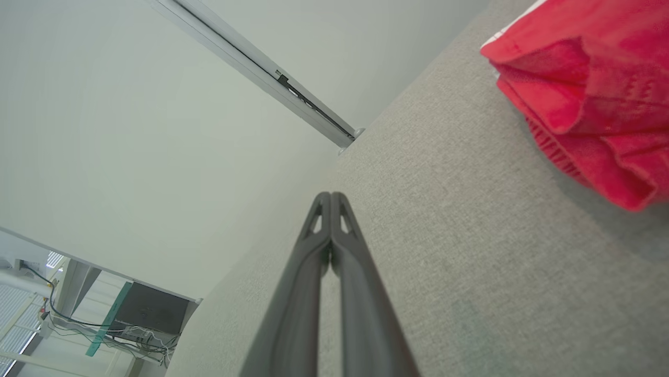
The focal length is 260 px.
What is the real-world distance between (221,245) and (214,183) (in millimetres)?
281

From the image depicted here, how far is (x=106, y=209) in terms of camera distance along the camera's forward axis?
0.805 metres

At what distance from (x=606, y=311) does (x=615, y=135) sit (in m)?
0.077

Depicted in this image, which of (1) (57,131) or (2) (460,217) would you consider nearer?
(2) (460,217)

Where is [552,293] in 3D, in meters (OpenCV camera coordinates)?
(0.109, 0.053, 0.121)

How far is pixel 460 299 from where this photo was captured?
0.152 metres

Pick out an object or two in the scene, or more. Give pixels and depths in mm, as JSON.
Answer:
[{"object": "garment", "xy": [590, 89], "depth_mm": 80}]

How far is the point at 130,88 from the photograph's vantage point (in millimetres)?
608

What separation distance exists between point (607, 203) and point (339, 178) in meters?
0.273

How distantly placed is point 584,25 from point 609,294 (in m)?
0.120

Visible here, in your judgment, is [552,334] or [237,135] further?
[237,135]

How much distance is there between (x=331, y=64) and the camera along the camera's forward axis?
24.16 inches

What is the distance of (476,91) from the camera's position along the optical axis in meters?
0.235

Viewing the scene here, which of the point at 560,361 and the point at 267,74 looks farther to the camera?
the point at 267,74

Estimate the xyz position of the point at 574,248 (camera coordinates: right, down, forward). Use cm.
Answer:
(12.2, 3.2, 12.2)

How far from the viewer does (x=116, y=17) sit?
525 millimetres

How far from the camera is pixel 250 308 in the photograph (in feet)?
1.184

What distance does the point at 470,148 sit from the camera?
203mm
